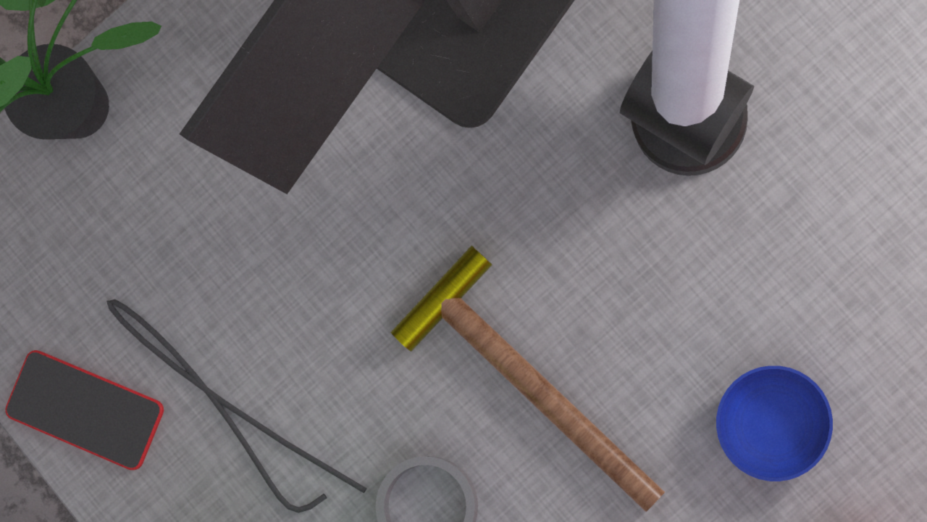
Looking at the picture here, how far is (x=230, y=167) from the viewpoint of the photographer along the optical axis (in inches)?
72.81

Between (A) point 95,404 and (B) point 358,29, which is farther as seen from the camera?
(A) point 95,404

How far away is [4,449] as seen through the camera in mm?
2601

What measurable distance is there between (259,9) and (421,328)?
348 millimetres

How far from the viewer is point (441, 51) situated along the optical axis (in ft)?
5.973

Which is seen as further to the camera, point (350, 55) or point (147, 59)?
point (147, 59)

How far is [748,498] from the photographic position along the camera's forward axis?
1.753 meters

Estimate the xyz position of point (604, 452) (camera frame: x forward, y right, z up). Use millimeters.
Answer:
(1750, 127, -173)

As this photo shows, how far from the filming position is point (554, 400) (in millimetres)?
1761

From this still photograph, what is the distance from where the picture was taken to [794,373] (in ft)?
5.669

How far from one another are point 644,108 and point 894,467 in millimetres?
397

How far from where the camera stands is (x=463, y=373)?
180.0 centimetres

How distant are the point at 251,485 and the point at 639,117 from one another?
50.4 centimetres

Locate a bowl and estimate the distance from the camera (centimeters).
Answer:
(774, 423), 175.2 centimeters

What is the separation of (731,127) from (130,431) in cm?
62.8

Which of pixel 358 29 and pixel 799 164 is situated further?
pixel 799 164

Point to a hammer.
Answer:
[518, 372]

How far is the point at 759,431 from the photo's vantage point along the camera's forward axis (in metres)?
1.753

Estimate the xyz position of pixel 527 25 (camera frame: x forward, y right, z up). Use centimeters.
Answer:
(181.1, 6.0, 21.9)
